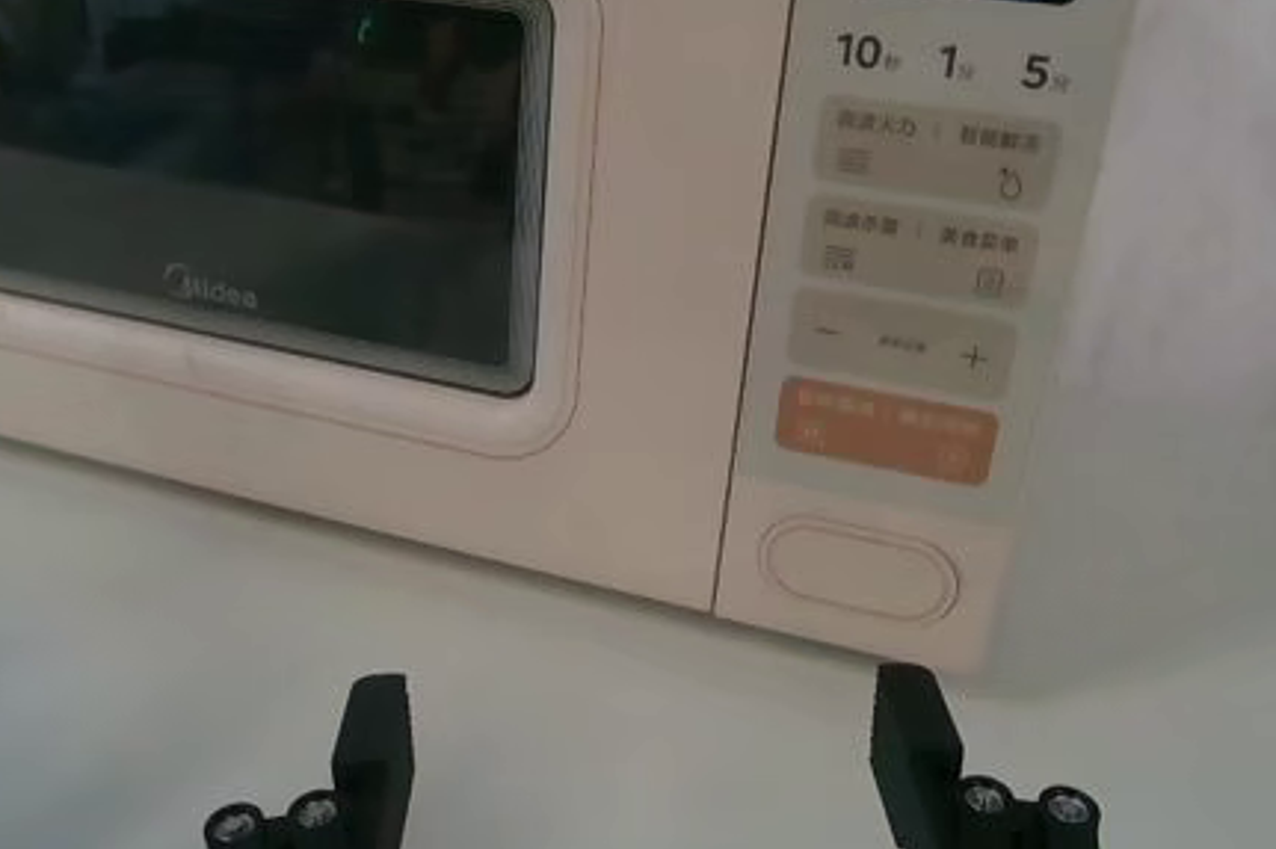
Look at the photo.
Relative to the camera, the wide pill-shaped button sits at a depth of 34.0 cm.
